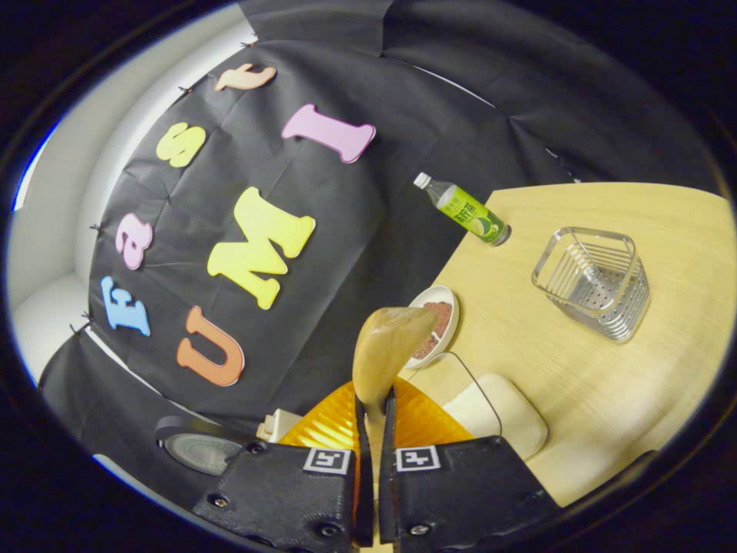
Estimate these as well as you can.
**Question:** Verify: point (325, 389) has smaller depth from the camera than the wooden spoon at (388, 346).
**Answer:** No.

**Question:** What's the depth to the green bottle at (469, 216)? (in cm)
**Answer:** 43 cm.

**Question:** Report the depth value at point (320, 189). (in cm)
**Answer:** 70 cm.

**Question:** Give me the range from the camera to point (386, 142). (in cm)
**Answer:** 66 cm.

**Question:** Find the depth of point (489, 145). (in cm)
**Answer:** 65 cm.

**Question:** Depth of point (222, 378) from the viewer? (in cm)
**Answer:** 76 cm.

